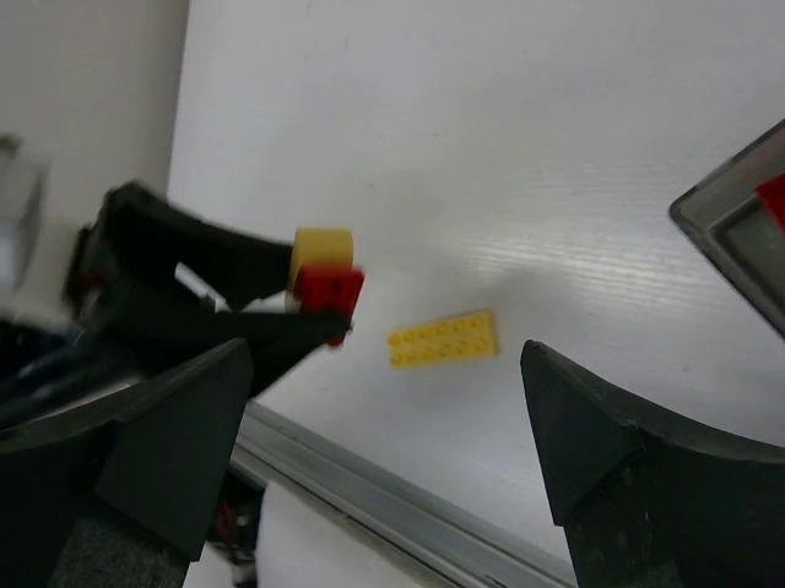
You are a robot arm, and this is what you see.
<question>if the gripper shifts left, is it moving away from the red lego near x=325, y=288?
a: No
b: Yes</question>
<answer>a: No</answer>
<question>Judging by the photo, is the red lego near x=325, y=288 more to the left or more to the right than the yellow lego near x=459, y=337?
a: left
b: right</question>
<answer>a: left</answer>
